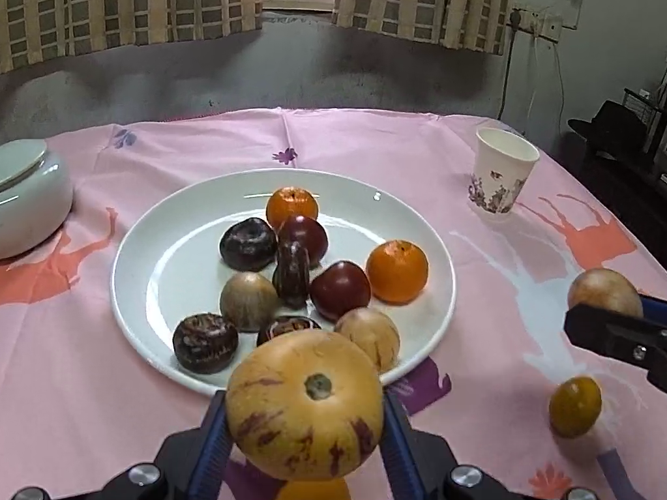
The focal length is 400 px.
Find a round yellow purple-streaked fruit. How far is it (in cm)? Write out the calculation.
Position in the image: (305, 396)
Edges: (225, 405), (382, 405)
Apparent size = 382 - 225 = 157 px
Actual size ≈ 4.2 cm
Depth = focal length · actual size / apparent size = 400 · 4.2 / 157 = 10.7 cm
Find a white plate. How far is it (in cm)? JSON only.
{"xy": [171, 273], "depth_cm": 30.3}
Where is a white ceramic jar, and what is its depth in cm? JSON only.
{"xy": [12, 199], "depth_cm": 28.7}
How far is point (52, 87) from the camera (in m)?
0.762
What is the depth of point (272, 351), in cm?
11.1
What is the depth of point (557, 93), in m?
1.016
